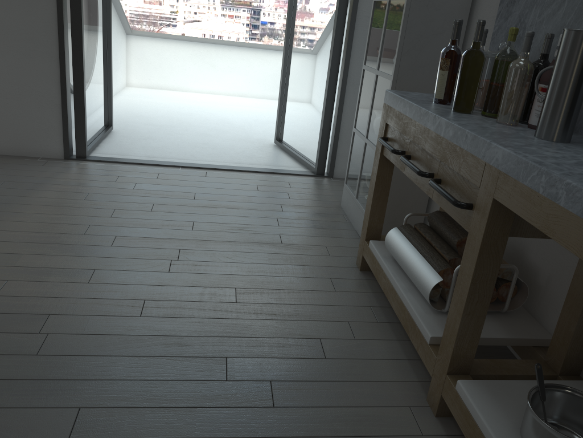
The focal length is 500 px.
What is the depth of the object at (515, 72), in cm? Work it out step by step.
Edges: (530, 31), (507, 125)
Physical size ~ 34.5 cm
Size in the image = sqrt((530 - 507)**2 + (125 - 31)**2) = 97 px
Depth = focal length * physical size / size in the image = 500 * 34.5 / 97 = 177.8 cm
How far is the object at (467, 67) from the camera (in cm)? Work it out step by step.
Edges: (482, 19), (460, 112)
Physical size ~ 37.2 cm
Size in the image = sqrt((482 - 460)**2 + (112 - 19)**2) = 96 px
Depth = focal length * physical size / size in the image = 500 * 37.2 / 96 = 193.8 cm
